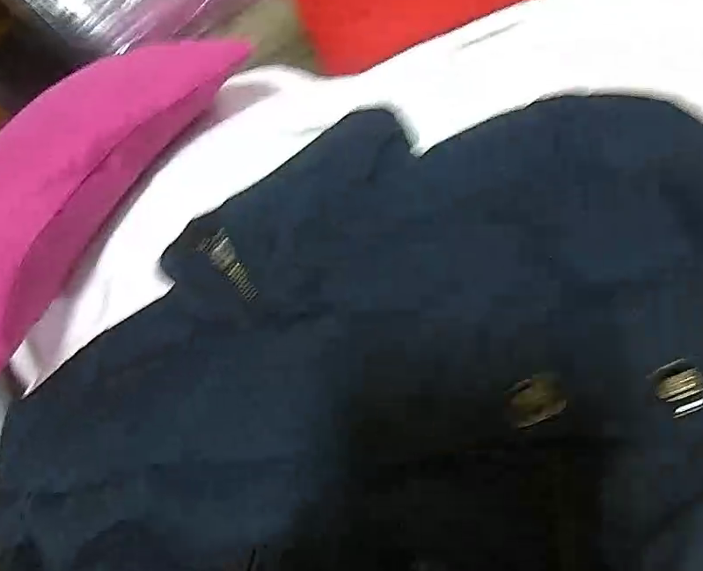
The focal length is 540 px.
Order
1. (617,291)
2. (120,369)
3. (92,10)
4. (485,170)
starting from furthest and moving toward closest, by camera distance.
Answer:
(92,10)
(120,369)
(485,170)
(617,291)

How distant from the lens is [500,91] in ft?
1.152

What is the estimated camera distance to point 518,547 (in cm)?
12.2

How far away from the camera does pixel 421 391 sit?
15.5 centimetres

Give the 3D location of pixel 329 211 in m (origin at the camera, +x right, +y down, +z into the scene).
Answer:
(-0.011, -0.038, 0.276)

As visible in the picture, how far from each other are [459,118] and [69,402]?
32.2 centimetres

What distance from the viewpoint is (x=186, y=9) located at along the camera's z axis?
762 mm

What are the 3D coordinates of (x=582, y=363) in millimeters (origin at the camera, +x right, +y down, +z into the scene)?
(63, 19, 137)

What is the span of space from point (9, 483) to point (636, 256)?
1.222 feet

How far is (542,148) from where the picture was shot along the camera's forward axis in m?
0.224

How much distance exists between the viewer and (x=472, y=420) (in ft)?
0.476

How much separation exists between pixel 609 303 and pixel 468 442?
59mm

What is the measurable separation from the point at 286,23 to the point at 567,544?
2.751 feet

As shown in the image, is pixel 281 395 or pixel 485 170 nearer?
pixel 281 395

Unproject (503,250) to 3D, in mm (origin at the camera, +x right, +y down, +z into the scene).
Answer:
(59, -15, 206)

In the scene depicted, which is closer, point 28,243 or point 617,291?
point 617,291

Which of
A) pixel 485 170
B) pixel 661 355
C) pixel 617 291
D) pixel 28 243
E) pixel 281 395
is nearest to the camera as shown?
pixel 661 355

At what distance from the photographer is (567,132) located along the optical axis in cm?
22.0

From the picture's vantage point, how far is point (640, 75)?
28.5 cm

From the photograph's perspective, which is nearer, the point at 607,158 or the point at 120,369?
the point at 607,158

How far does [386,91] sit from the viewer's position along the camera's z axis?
0.449 metres

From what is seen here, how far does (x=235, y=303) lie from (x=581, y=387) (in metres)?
0.200

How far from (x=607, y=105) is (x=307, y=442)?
7.47 inches
